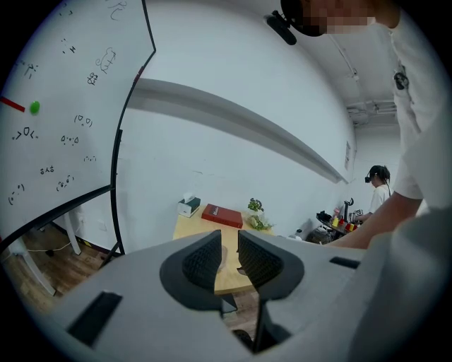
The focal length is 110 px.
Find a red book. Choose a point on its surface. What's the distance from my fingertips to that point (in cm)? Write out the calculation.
Where the fingertips would meet: at (234, 229), depth ≈ 11.0 cm
Red book: at (215, 214), depth ≈ 62.5 cm
Forward = object depth - fingertip depth = 62.5 - 11.0 = 51.5 cm
Right of the fingertips ≈ -7.8 cm
Down from the fingertips ≈ 15.5 cm
Total distance = sqrt(forward^2 + right^2 + down^2) = sqrt(51.5^2 + (-7.8)^2 + 15.5^2) = 54.3 cm
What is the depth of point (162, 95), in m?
0.550
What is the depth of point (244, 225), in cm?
63.7
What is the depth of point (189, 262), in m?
0.060
